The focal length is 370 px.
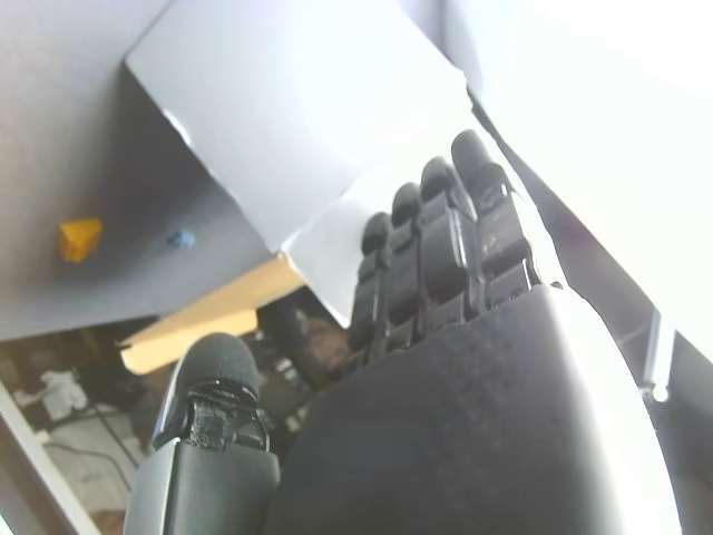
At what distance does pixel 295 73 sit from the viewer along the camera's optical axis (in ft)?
0.680

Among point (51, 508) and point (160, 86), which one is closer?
point (160, 86)

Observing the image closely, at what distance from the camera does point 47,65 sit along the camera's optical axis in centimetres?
20.6

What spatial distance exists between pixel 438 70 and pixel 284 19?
0.094 m

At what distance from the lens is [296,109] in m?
0.208

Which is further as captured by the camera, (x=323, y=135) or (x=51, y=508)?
(x=51, y=508)

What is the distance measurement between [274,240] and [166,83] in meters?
0.122

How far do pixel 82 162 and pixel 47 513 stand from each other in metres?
0.505

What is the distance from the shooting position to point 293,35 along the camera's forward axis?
0.678ft

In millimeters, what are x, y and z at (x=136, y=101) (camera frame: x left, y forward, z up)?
(180, 266, 134)

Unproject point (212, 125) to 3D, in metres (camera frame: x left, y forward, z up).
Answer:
(0.101, 0.219, 0.095)

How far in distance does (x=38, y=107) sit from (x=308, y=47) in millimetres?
175

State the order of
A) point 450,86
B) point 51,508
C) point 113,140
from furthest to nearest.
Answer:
point 51,508, point 113,140, point 450,86

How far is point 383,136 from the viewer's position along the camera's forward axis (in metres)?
0.200

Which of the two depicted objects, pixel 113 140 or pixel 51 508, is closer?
pixel 113 140

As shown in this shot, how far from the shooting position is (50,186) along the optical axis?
0.901 ft

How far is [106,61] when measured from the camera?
22.8 cm

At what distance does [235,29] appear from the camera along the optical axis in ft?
0.702

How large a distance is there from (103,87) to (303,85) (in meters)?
0.147

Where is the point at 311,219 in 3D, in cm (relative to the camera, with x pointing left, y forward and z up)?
(4.0, 20.9, 3.7)

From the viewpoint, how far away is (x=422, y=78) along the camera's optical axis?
19.6 centimetres

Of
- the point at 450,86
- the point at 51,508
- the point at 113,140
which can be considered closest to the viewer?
the point at 450,86

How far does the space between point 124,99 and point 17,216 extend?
0.127 meters
